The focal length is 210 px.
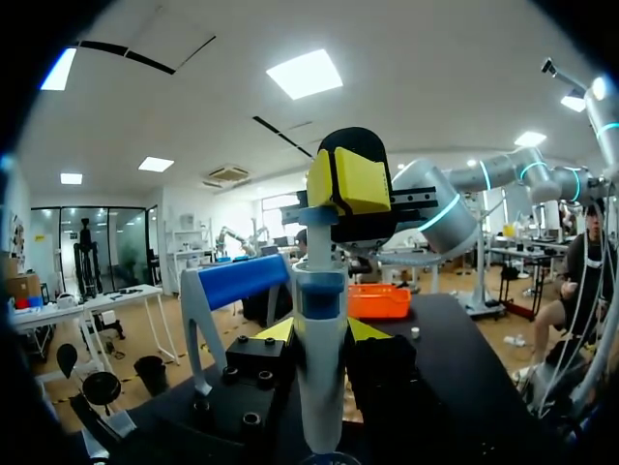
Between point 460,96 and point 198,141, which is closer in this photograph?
point 460,96

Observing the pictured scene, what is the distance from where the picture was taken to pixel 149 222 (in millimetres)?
4292

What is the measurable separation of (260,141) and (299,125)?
0.738 metres

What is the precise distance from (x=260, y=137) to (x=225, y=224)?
11.218ft

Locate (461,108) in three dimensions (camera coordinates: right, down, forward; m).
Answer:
(1.975, -1.850, 1.870)

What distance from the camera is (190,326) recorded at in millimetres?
269

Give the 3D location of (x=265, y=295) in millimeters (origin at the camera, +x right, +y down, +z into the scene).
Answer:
(-424, 421, 1547)

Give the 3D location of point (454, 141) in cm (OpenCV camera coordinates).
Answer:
(256.3, -191.3, 294.2)

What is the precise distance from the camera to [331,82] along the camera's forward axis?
1617 mm

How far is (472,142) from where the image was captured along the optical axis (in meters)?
2.816

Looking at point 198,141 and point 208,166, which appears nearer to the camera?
point 198,141

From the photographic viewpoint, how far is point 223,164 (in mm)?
3513

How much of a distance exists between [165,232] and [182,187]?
4.099ft

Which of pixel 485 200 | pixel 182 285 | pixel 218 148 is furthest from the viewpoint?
pixel 485 200

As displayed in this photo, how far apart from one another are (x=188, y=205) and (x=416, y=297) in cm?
526.6

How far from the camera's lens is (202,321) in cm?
25.2

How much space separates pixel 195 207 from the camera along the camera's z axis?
456.8cm

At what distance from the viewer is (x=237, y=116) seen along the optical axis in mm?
2090

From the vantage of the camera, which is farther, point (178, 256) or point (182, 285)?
point (178, 256)

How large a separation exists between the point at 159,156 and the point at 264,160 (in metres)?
2.054

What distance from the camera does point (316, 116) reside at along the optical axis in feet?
7.841

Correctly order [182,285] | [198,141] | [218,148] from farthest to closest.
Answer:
1. [218,148]
2. [198,141]
3. [182,285]

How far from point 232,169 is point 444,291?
462.6 centimetres
